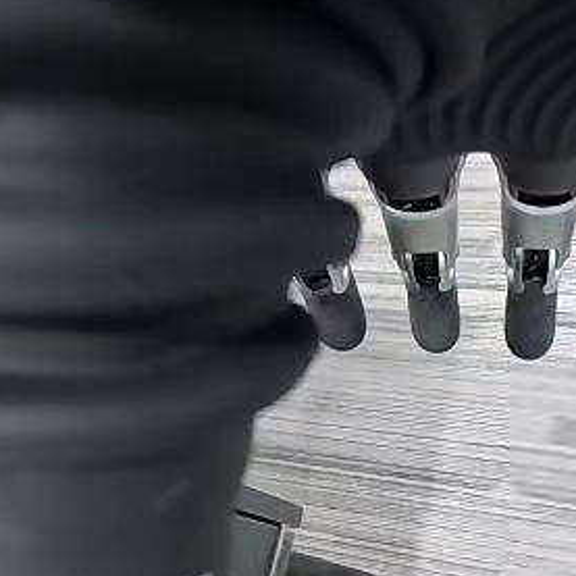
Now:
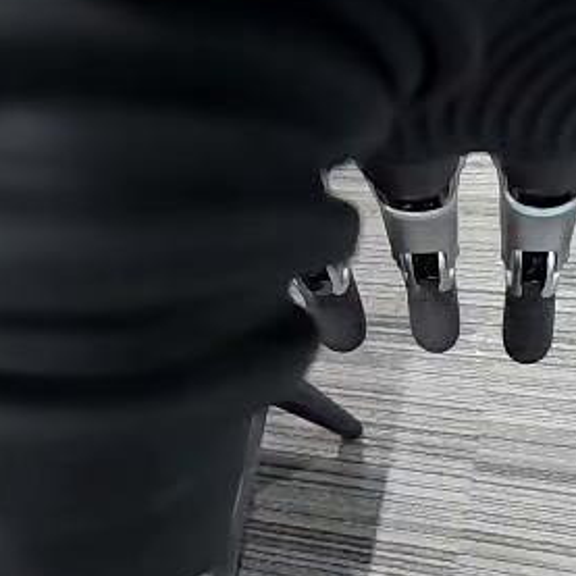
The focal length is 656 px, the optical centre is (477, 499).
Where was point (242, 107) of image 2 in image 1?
on the gripper
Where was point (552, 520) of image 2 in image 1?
out of view
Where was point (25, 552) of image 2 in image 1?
on the gripper
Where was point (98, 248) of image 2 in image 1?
on the gripper
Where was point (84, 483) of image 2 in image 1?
on the gripper
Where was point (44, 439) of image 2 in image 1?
on the gripper
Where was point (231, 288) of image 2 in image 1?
on the gripper
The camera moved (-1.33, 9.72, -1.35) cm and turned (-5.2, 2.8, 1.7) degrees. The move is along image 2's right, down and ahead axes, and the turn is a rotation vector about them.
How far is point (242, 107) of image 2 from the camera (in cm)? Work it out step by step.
In image 1: it moves with the camera, so can't triangulate
Depth by eye ≈ 5.1 cm
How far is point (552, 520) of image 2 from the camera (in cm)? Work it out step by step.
In image 1: out of view, so can't triangulate
Depth by eye ≈ 58.9 cm
